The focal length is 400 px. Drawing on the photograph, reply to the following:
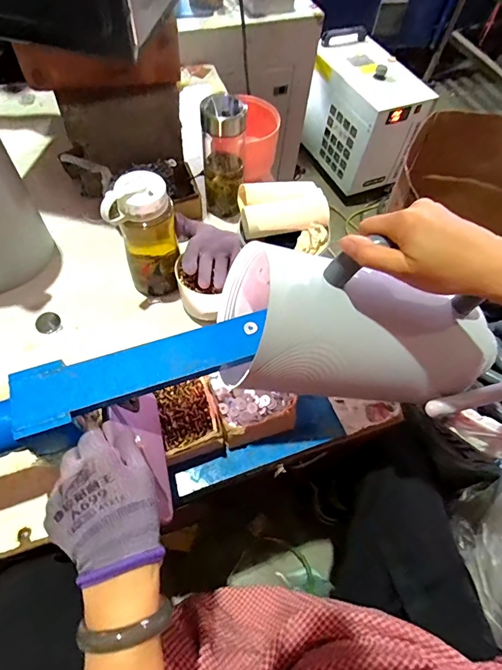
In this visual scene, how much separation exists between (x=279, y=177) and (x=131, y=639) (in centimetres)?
146.3

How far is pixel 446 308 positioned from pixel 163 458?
1.179ft

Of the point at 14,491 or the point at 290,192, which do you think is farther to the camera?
the point at 290,192

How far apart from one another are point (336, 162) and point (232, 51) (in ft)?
2.735

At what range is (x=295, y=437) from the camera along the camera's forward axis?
0.527 m

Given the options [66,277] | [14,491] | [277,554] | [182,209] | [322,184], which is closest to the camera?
[14,491]

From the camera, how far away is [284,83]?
1182mm

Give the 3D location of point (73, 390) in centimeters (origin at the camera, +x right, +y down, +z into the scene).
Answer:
(-17.1, 5.3, 38.2)

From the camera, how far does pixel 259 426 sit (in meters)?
0.503

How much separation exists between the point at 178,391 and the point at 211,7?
1.054m

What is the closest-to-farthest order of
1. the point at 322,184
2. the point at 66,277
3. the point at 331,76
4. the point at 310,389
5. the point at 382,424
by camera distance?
the point at 310,389 < the point at 382,424 < the point at 66,277 < the point at 331,76 < the point at 322,184

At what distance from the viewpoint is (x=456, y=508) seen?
0.728 m

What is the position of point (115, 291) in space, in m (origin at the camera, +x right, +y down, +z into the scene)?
(-0.223, -0.072, 0.655)

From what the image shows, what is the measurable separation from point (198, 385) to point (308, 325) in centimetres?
20.9

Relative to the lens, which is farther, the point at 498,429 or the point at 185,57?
the point at 185,57

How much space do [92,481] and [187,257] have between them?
36.5 cm

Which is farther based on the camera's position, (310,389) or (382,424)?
(382,424)

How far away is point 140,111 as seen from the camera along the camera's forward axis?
0.657 metres

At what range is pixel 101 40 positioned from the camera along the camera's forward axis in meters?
0.477

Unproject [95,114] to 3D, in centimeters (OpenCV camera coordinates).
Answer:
(-24.7, -35.1, 63.2)

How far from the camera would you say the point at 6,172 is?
0.542 meters

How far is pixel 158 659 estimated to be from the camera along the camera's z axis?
0.967 ft

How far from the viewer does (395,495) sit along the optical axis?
614 mm
